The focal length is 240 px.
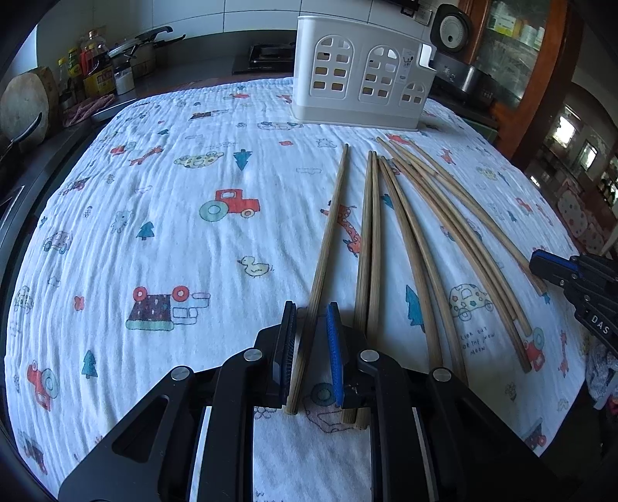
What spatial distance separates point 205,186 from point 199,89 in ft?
1.137

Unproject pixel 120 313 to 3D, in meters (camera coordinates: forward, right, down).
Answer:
(0.108, -0.118, 0.040)

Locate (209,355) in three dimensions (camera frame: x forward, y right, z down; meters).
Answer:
(0.107, -0.053, 0.055)

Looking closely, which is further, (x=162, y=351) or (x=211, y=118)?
(x=211, y=118)

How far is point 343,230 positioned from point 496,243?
0.159 metres

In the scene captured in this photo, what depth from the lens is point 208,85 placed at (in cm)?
37.6

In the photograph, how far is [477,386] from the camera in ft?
0.341

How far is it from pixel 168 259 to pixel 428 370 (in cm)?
17.5

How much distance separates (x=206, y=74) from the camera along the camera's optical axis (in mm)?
495

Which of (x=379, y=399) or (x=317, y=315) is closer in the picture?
(x=379, y=399)

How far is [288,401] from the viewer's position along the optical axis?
97 mm

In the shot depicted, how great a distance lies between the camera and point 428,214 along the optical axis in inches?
7.43

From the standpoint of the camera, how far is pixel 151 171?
188mm

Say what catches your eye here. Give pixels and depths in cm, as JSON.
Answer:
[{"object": "printed cloth", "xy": [162, 239], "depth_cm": 14.4}, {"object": "white utensil holder", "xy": [359, 77], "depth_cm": 22.7}]

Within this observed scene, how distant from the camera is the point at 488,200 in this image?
226 millimetres

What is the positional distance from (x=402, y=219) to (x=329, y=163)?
8.9 centimetres

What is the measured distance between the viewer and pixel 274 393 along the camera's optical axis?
0.208 feet

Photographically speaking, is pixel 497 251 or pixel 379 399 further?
pixel 497 251
